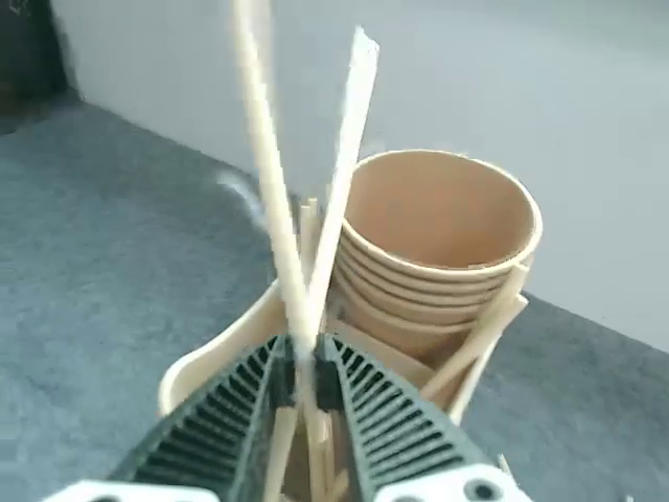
Of the spot at pixel (272, 35) and the spot at pixel (114, 327), is the latter farther from the camera?
Answer: No
Report the depth value at the spot at pixel (573, 53).
Answer: About 32.4 centimeters.
What's the distance to the spot at pixel (185, 323) from the camera position?
Answer: Estimated at 34.4 centimeters.
How far back from the lens is the spot at pixel (129, 320)?
Answer: It's roughly 34.0 centimeters from the lens.
i need the depth for the spot at pixel (577, 415)
Answer: 32.0 centimeters from the camera.
Checking: how far is the spot at pixel (594, 172) from the spot at pixel (129, 320)?
Answer: Straight line: 36.0 centimeters.
Next, the distance between the spot at pixel (272, 35) and the spot at pixel (114, 327).
Answer: 29.7 centimeters
Estimate the camera's range to the spot at pixel (594, 172).
Answer: It's about 35.7 centimeters away.
